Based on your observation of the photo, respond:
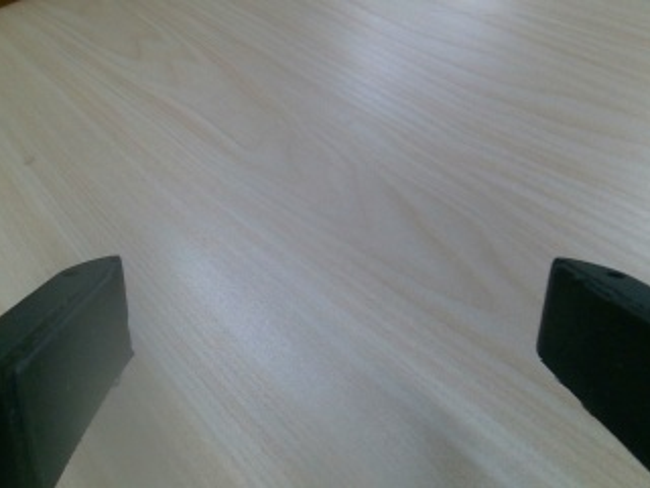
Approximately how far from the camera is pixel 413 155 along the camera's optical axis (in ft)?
0.680

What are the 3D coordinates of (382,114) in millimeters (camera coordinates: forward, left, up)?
(224, -29, 65)

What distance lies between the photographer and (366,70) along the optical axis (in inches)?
9.69

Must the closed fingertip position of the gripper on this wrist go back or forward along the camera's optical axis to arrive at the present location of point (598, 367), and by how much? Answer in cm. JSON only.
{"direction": "back", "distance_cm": 2.9}

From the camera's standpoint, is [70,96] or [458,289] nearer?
[458,289]

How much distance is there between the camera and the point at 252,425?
0.454 feet

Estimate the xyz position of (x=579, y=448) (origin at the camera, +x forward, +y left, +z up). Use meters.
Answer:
(0.137, -0.075, -0.061)

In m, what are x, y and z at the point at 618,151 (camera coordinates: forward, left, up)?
(0.209, -0.132, 0.042)

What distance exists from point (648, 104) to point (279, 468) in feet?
0.781

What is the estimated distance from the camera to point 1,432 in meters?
0.056

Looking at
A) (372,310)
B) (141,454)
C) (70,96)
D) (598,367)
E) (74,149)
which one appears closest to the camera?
(598,367)

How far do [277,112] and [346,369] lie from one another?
0.137 metres

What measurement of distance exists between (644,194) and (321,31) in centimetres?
19.0

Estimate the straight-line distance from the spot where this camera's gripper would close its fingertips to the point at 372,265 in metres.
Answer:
0.063

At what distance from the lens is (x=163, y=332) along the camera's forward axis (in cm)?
15.6

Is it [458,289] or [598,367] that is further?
[458,289]

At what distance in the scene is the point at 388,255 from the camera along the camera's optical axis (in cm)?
17.6

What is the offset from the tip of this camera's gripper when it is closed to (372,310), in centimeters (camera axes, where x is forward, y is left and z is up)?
(5.0, -1.7, -1.8)

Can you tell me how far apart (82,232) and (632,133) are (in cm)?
25.3

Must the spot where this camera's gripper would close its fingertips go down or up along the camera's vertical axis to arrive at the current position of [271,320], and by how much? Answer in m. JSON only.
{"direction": "down", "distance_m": 0.021}

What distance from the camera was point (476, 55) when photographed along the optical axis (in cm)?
25.3

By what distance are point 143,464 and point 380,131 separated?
0.561 ft

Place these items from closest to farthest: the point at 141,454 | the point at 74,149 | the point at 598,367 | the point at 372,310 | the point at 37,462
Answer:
the point at 37,462 < the point at 598,367 < the point at 141,454 < the point at 372,310 < the point at 74,149

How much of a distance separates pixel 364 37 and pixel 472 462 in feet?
0.753

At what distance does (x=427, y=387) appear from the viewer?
0.480 feet

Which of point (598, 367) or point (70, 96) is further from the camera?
point (70, 96)

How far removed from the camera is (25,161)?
207mm
